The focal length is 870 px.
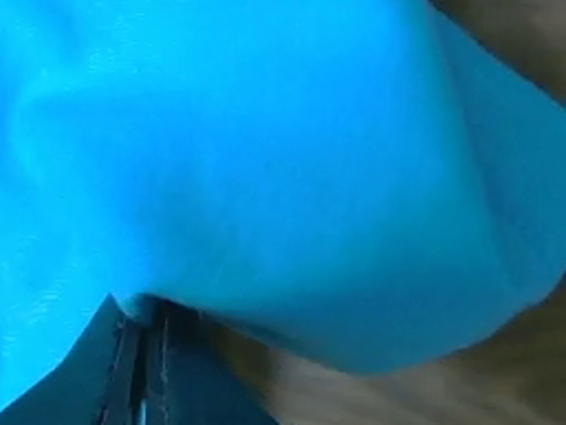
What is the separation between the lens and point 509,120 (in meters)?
0.125

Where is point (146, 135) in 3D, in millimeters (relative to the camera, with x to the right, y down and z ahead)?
(-22, -12, 139)

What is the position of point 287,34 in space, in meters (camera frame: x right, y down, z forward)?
(0.000, -0.026, 0.127)

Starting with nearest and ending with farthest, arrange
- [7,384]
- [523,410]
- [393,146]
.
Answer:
1. [393,146]
2. [523,410]
3. [7,384]

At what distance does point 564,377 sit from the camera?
0.466 ft

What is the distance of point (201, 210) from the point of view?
0.137 m

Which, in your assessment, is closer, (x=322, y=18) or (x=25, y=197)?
(x=322, y=18)

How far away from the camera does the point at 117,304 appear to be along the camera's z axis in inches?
5.20

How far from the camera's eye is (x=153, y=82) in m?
0.138

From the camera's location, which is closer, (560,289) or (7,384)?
(560,289)

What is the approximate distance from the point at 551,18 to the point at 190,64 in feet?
0.172

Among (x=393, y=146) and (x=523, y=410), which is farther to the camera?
(x=523, y=410)

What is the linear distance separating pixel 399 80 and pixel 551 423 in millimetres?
63

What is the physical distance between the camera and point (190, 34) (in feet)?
0.438

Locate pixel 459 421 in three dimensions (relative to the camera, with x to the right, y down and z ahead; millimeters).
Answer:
(29, 35, 152)

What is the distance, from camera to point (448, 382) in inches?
5.93

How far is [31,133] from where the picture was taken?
0.151 m

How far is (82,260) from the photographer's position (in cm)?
15.6

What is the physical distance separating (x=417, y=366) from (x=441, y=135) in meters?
0.047

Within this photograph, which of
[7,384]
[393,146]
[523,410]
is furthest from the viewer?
[7,384]
